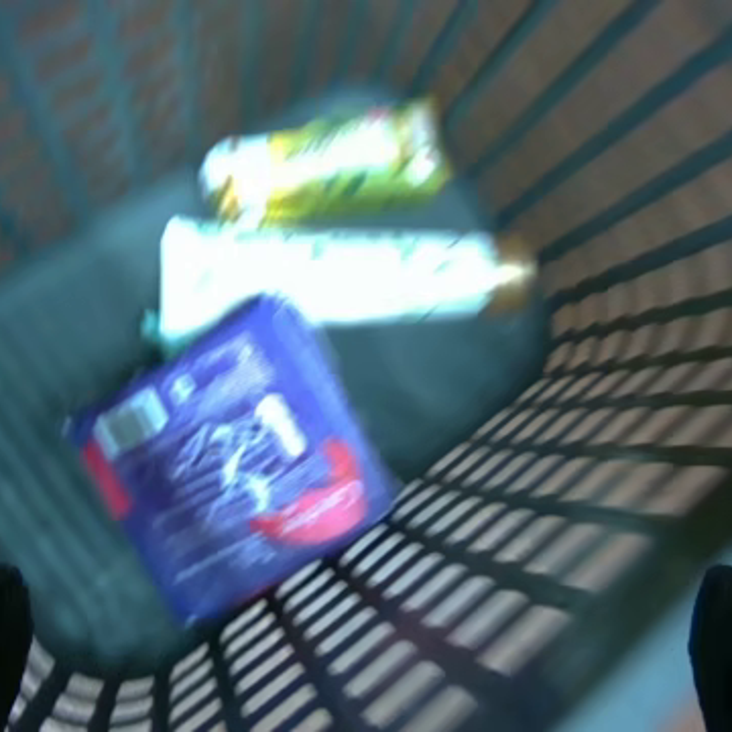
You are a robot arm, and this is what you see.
To bring the purple packet located at [247, 480] within the gripper's grasp, should the gripper travel toward the camera image's left side? Yes.
If a spotlight sweeping sideways lit the green packet located at [358, 163] first and then the purple packet located at [247, 480], which way was it moving, right or left? Left.
Panning which way, left or right, would carry the basket located at [724, 149] out of view before it ever reaches the centre? Left.
